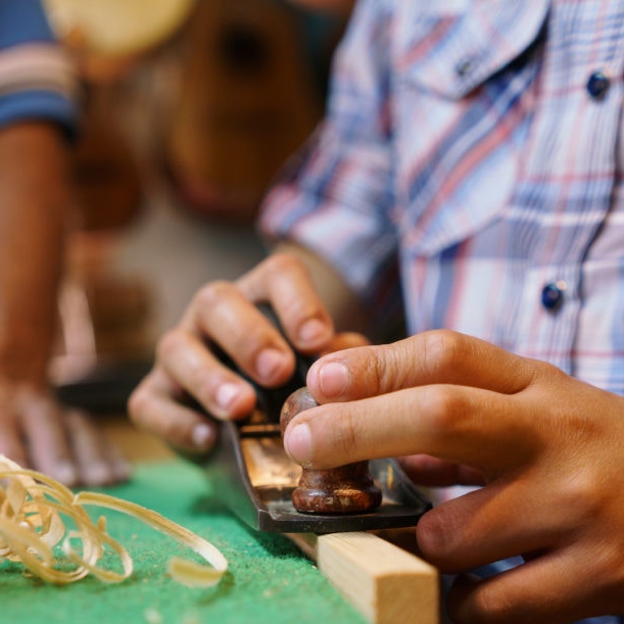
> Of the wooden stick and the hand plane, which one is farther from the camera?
That would be the hand plane.
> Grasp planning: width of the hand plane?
Maybe 6.5 centimetres.
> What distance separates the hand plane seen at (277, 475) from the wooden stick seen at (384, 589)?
Approximately 12.1 centimetres.
